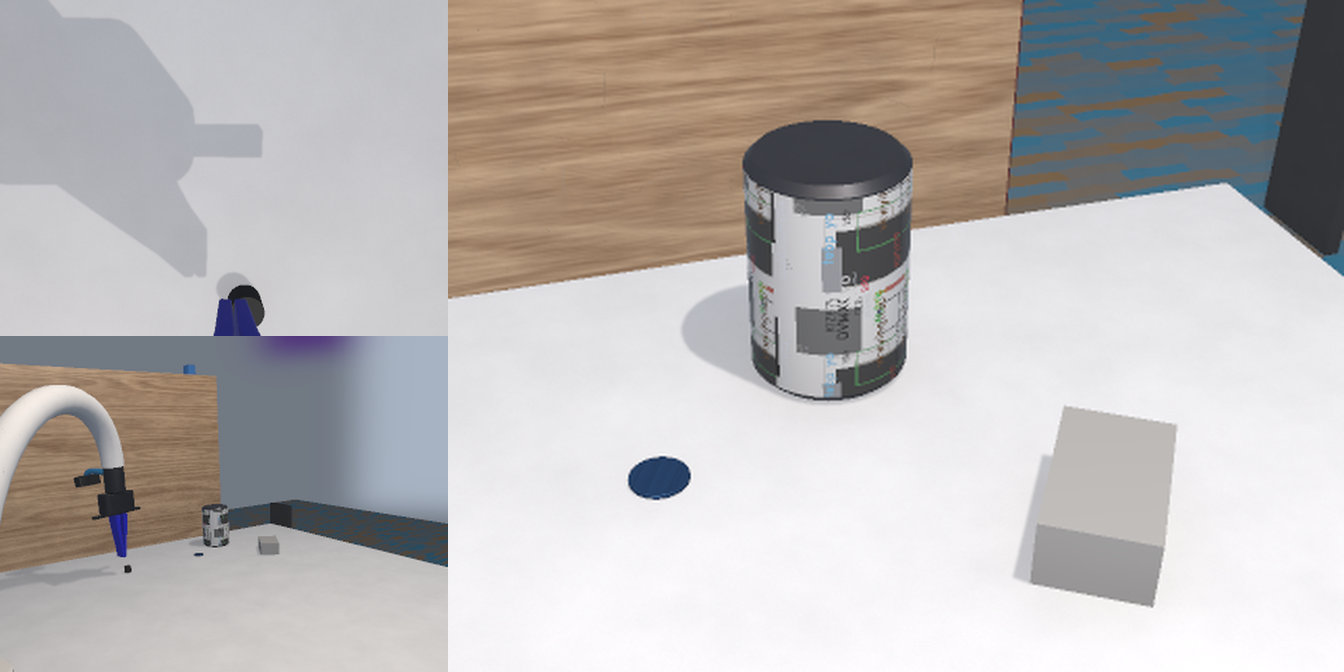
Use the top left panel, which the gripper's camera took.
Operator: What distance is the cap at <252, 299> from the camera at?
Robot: Around 194 millimetres.
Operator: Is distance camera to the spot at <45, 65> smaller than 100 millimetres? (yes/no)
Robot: No.
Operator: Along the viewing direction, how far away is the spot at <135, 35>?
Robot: Around 191 millimetres.
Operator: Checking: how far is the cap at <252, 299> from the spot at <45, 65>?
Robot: Around 133 millimetres.
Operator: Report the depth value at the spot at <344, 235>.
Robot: Around 207 millimetres.
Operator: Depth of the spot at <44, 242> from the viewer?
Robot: Around 200 millimetres.
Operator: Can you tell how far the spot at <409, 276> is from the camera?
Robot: Around 211 millimetres.
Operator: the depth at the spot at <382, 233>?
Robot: Around 208 millimetres.
